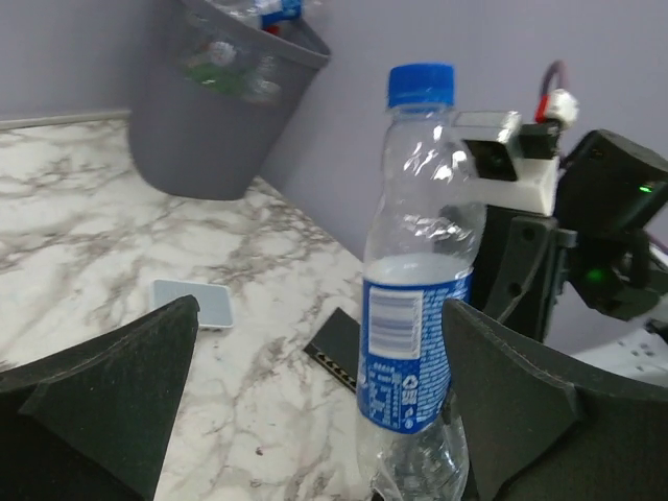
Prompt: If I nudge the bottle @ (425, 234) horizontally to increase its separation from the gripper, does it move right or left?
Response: Right

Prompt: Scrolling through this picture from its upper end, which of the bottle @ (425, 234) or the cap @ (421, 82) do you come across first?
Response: The cap

